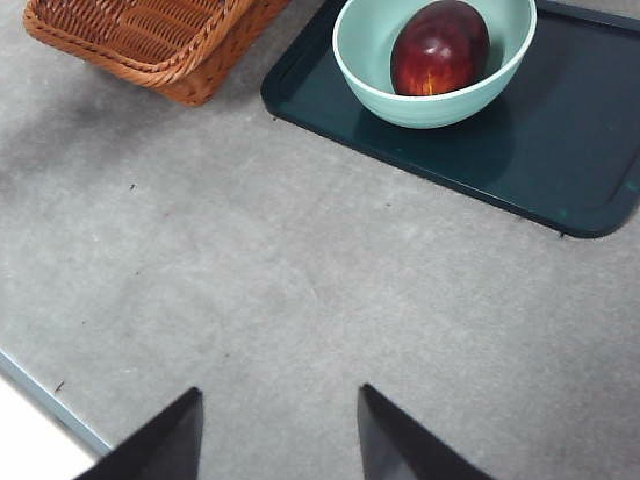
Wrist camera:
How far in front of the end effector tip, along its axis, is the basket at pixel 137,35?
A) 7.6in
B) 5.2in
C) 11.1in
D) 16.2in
D) 16.2in
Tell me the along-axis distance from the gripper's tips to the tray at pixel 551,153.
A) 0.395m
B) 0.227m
B) 0.227m
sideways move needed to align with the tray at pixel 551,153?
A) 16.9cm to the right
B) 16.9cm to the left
A) 16.9cm to the right
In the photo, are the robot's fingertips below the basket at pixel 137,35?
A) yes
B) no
A) yes
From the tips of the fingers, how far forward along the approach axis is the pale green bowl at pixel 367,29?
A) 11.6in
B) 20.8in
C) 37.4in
A) 11.6in
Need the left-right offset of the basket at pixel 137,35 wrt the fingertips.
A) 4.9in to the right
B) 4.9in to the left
B) 4.9in to the left
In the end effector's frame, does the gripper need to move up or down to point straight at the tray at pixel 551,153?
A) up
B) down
A) up
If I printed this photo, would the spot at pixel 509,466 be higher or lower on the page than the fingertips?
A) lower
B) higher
A) lower
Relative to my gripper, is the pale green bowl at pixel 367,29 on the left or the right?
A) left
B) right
B) right
